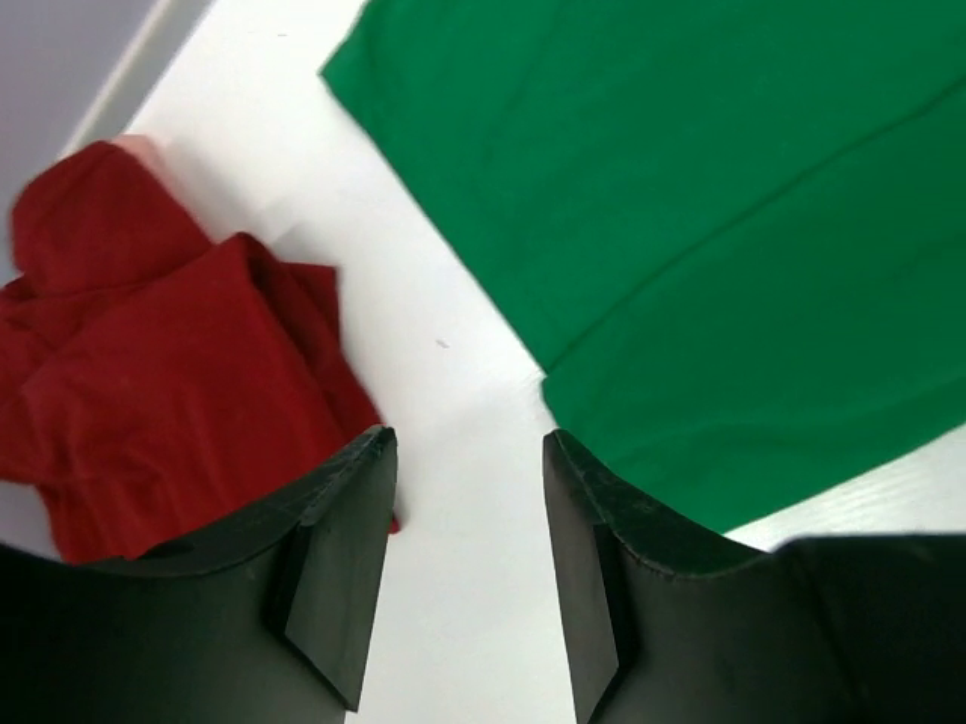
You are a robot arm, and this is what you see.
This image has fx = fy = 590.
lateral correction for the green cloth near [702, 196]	right
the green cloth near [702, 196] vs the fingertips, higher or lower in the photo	higher
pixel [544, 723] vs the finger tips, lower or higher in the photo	lower
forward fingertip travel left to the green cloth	5.3 inches
